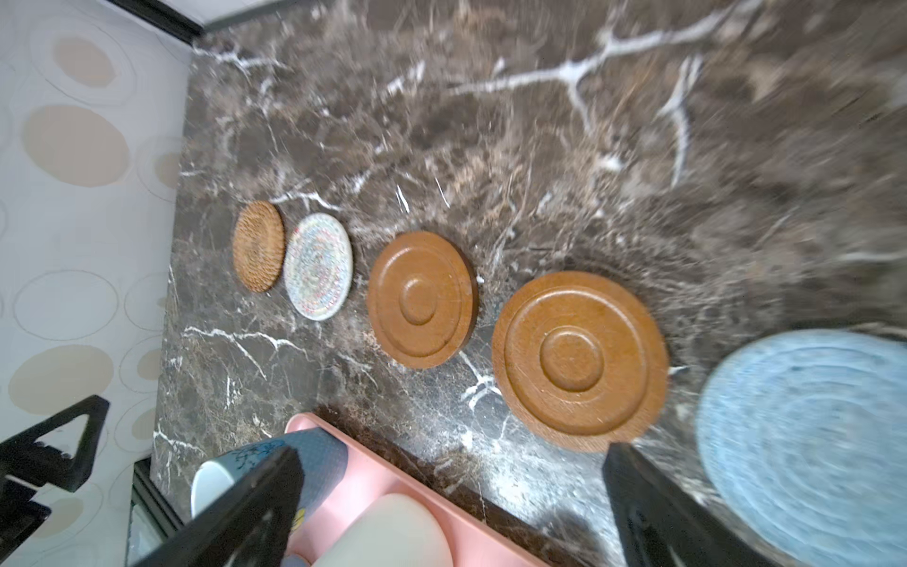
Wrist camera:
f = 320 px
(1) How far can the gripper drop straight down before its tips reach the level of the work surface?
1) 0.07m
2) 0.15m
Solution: 2
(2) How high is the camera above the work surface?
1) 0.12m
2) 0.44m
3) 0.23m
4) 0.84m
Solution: 3
